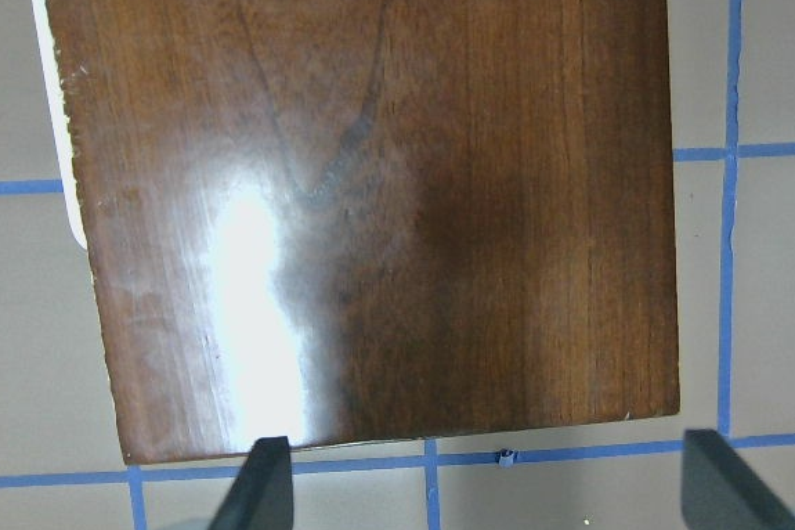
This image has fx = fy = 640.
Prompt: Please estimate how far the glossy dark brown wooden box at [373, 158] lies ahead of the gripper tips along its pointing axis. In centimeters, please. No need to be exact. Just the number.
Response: 13

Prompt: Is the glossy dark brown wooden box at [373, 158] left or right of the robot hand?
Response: left

